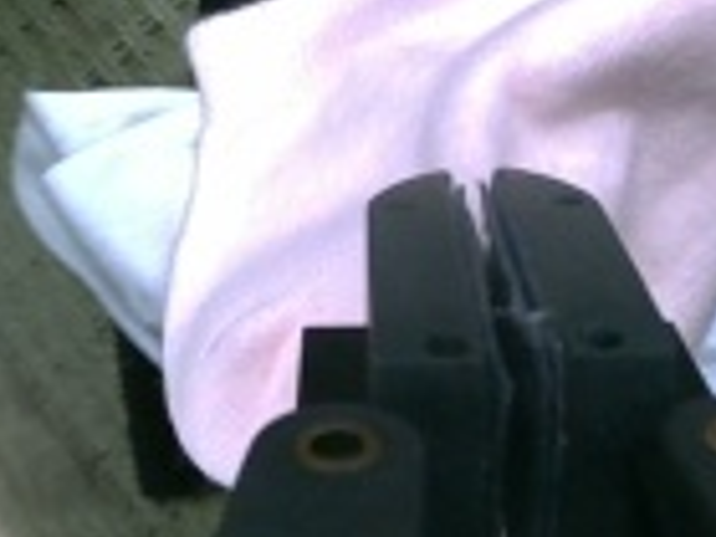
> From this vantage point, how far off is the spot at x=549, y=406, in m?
It's 0.081 m away.
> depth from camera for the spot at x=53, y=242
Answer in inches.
Approximately 11.2 in.
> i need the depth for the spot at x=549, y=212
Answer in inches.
That's 4.1 in.
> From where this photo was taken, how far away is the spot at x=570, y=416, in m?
Its depth is about 0.079 m.
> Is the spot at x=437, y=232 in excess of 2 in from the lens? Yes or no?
Yes
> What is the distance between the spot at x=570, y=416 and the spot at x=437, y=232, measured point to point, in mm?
Roughly 25 mm in a straight line.
